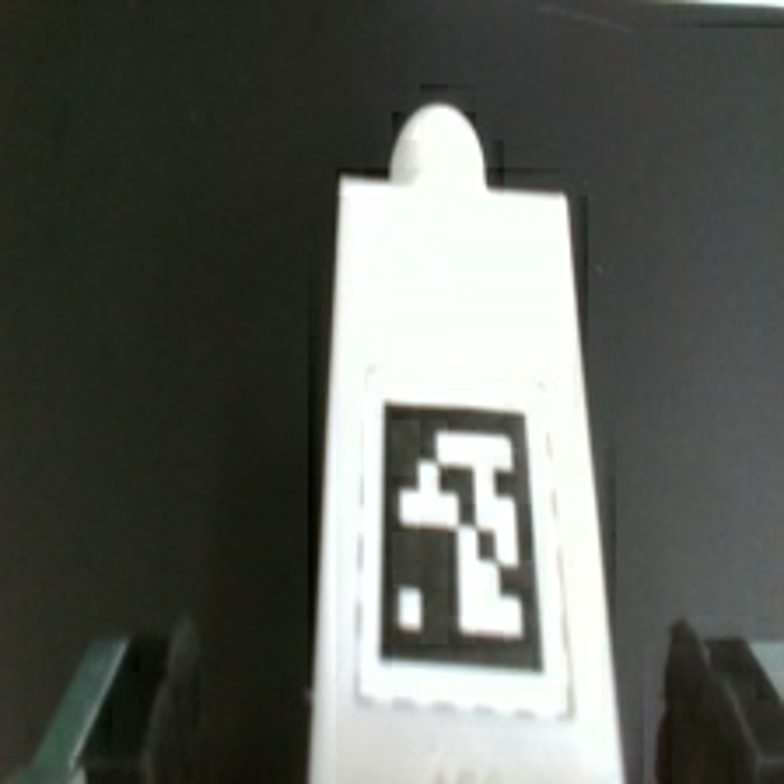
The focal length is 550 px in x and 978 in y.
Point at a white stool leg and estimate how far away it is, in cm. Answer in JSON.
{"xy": [449, 386], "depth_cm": 7.6}
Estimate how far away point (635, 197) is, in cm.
13.2
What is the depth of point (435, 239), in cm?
8.4
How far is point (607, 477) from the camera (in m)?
0.110
